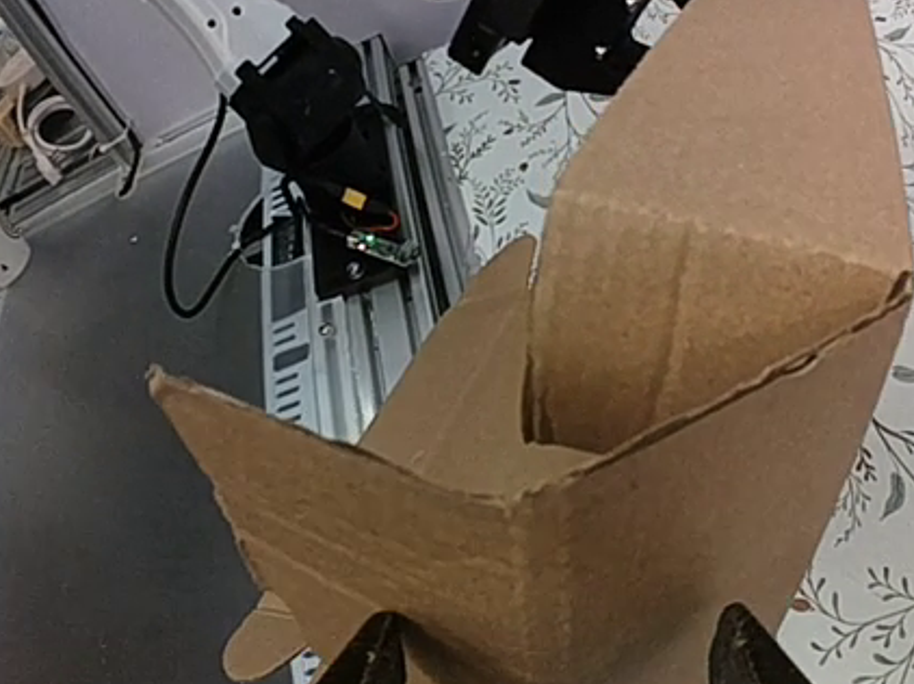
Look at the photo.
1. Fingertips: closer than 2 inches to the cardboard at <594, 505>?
Yes
